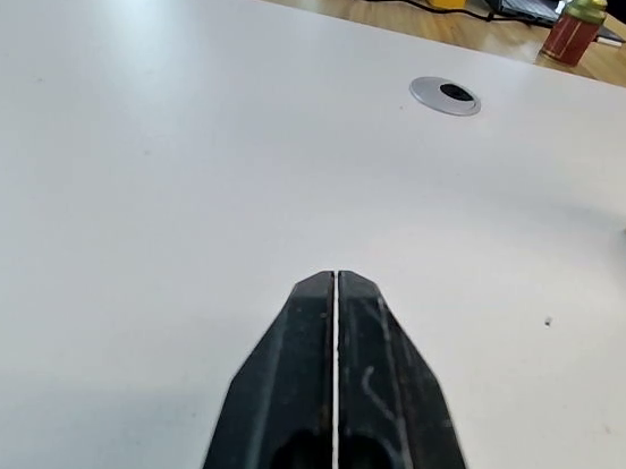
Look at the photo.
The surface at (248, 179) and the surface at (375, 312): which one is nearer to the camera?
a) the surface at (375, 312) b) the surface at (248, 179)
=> a
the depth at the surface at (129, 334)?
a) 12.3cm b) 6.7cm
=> a
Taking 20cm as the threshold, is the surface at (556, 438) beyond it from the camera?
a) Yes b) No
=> b
